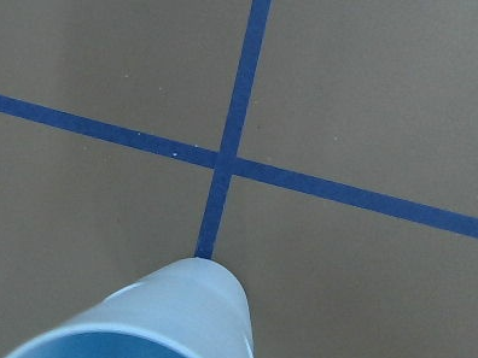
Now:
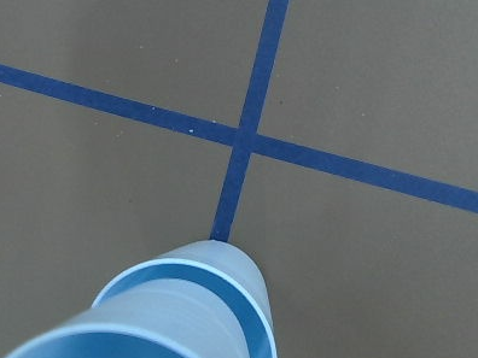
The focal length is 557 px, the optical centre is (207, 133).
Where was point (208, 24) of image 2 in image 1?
[189, 54]
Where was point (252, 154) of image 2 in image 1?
[233, 176]
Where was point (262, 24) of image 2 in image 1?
[240, 54]
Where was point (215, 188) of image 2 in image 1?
[198, 208]
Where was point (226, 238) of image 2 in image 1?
[209, 255]
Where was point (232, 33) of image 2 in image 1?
[212, 62]
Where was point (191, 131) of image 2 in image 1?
[174, 155]
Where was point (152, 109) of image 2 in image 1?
[138, 134]
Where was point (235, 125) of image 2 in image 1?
[216, 149]
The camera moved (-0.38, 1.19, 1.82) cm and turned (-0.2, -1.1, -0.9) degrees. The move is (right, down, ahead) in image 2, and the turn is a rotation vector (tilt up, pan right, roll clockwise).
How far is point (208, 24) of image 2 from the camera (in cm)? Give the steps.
Same point in image 1: (189, 54)
Lens distortion: small
With the camera's turn undone = (189, 54) rotated by (0.2, 1.1, 0.9) degrees = (201, 52)
Parallax in y = 52 - 24 = 28 px
Pixels from centre = 52 - 133 = -81 px
Depth = (focal length * move down - pixels from centre * move ahead) / parallax = (557 * 1.19 - (-81) * 1.82) / 28 = (662.83 - (-147.42)) / 28 = 810.25 / 28 = 28.9 cm
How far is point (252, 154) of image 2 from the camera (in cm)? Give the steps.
Same point in image 1: (233, 176)
Lens distortion: small
With the camera's turn undone = (233, 176) rotated by (0.2, 1.1, 0.9) degrees = (243, 175)
Parallax in y = 175 - 154 = 21 px
Pixels from centre = 175 - 133 = 42 px
Depth = (focal length * move down - pixels from centre * move ahead) / parallax = (557 * 1.19 - 42 * 1.82) / 21 = (662.83 - 76.44) / 21 = 586.39 / 21 = 27.9 cm
